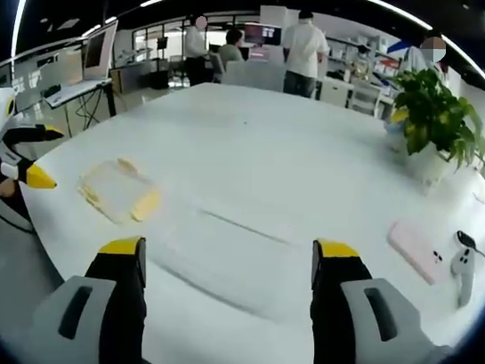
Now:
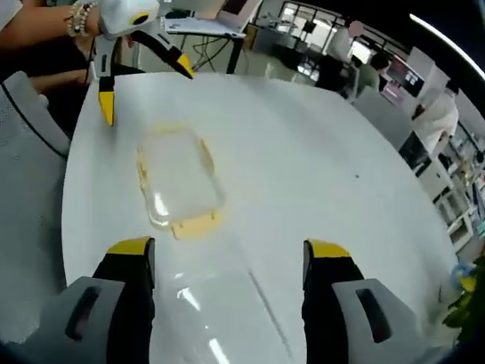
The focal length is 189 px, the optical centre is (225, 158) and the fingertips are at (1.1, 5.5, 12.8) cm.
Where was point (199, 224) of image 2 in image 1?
[147, 203]
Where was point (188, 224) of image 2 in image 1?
[140, 207]
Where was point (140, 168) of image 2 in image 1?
[90, 199]
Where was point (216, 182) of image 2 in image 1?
[143, 177]
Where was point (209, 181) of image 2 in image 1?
[138, 179]
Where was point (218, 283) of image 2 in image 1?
[185, 228]
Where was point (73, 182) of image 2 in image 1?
[50, 240]
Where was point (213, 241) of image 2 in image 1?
[163, 208]
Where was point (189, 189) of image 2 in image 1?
[128, 190]
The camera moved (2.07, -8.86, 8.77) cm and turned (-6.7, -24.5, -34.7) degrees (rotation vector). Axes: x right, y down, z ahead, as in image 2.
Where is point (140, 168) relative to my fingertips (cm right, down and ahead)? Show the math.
Same point in image 1: (90, 199)
Lens distortion: too large to triangulate
Depth ≈ 25.2 cm
Right of the camera ≈ -12.2 cm
Down from the camera ≈ 1.4 cm
From the fingertips = (right, down, depth) - fingertips = (-12.2, 1.4, 25.2) - (1.1, 5.5, 12.8) = (-13.3, -4.1, 12.4) cm
Between the fingers? no
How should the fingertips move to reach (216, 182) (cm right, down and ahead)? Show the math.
Same point in image 1: (143, 177)
Lens distortion: small
With the camera's turn undone = (143, 177) rotated by (6.7, 24.5, 34.7) degrees = (234, 132)
Shift in y = 132 - 182 = -50 px
Pixels from centre = 132 - 158 = -26 px
Depth = (focal length · move down - pixels from centre · move ahead) / shift = (189 · (-8.86) - (-26) · 8.77) / (-50) = (-1674.54 - (-228.02)) / (-50) = -1446.52 / (-50) = 28.9 cm
Right of the camera ≈ -1.3 cm
Down from the camera ≈ 3.5 cm
From the fingertips = (right, down, depth) - fingertips = (-1.3, 3.5, 28.9) - (1.1, 5.5, 12.8) = (-2.4, -2.0, 16.1) cm
Between the fingers? no
